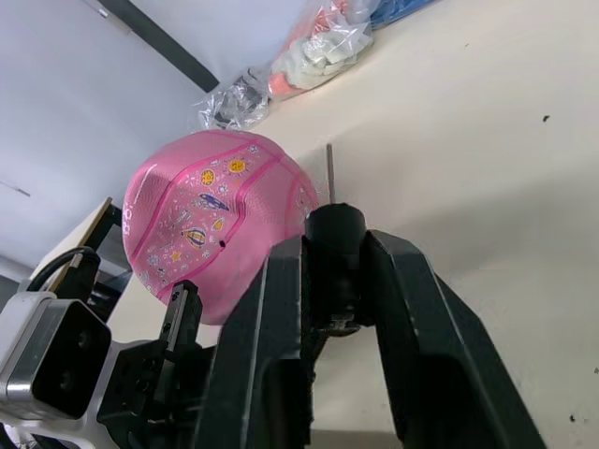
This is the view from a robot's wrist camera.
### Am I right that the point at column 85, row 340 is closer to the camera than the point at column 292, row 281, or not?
No

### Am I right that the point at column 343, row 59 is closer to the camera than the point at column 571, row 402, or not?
No

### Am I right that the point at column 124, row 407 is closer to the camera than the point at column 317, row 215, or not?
No

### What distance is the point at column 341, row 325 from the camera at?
9.0 cm

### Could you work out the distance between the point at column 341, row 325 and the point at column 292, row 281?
2.5 cm

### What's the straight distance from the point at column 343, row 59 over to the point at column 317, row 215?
48.4 cm

